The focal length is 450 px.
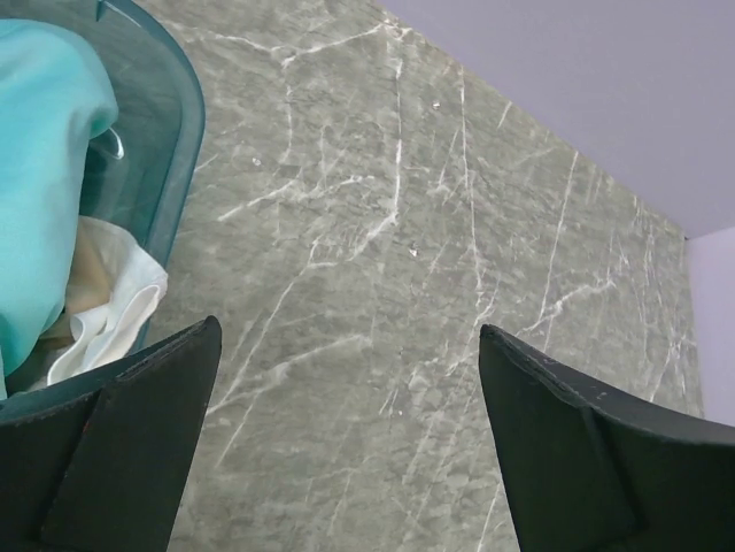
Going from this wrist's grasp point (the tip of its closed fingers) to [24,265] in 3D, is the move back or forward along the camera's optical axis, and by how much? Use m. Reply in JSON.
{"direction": "forward", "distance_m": 0.030}

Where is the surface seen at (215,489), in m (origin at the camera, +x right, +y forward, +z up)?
(-0.105, 0.312, -0.147)

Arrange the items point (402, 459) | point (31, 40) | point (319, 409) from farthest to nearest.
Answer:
point (402, 459) → point (319, 409) → point (31, 40)

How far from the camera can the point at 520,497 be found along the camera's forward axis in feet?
0.36

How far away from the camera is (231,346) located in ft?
1.12

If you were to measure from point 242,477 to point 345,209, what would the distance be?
0.800 ft

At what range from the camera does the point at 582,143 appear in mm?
676

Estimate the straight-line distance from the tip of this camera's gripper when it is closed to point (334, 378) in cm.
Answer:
24.1

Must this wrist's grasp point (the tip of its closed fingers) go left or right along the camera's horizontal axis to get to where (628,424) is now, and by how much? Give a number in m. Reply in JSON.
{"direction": "right", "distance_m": 0.046}

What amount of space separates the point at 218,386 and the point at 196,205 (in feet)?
0.46

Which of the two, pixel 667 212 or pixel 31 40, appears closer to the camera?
pixel 31 40

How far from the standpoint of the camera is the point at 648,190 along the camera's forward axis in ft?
2.44

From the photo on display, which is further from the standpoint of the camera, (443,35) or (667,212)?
(667,212)

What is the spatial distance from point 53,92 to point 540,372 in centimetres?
24.9

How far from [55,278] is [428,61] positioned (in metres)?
0.49

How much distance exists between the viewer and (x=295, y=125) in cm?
42.1

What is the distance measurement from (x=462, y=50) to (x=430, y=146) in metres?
0.16

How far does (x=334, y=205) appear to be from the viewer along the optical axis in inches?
16.64

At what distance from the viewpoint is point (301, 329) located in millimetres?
375

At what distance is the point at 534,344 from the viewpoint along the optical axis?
528mm

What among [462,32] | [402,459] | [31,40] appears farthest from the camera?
[462,32]

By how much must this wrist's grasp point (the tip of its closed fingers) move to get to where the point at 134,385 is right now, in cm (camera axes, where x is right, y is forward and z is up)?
(-4.4, -5.3, -0.5)

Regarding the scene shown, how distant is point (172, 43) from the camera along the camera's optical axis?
28.4cm

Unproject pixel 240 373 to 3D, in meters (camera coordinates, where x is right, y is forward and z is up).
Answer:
(-0.095, 0.340, -0.071)

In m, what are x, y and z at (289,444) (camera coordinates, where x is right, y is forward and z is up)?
(-0.059, 0.347, -0.128)

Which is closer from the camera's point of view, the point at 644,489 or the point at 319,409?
the point at 644,489

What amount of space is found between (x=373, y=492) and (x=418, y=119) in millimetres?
391
